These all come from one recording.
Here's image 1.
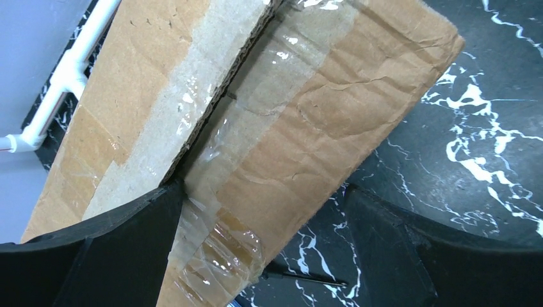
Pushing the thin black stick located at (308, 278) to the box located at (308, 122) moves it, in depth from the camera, closer
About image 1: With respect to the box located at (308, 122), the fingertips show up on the left side of the frame.
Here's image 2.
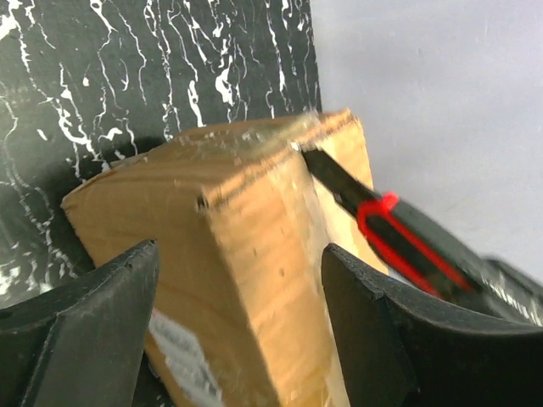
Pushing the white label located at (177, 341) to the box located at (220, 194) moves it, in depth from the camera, closer
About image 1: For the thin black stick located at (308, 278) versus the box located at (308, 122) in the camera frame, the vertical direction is down.
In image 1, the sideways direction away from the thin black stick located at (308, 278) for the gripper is left.
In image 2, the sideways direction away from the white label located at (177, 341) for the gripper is right.
